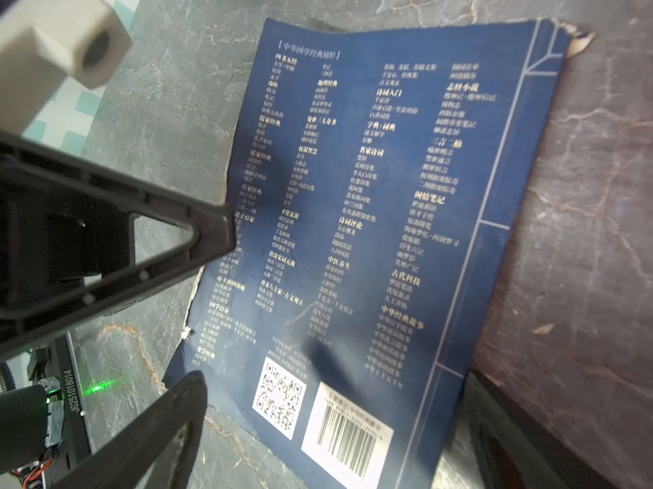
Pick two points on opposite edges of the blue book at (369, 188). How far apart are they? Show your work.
True size ≈ 20.3 cm
Opposite edges: (285, 463), (418, 29)
Size in pixels = sqrt((418 - 285)^2 + (463 - 29)^2) = 454 px
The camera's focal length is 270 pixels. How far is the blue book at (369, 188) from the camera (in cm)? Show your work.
Depth = focal length * true size / size in pixels = 270 * 20.3 / 454 = 12.1 cm
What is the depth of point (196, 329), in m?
0.181
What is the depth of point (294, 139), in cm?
15.2
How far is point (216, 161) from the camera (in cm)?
19.4
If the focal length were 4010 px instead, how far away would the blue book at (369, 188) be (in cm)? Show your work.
Depth = focal length * true size / size in pixels = 4010 * 20.3 / 454 = 179.3 cm
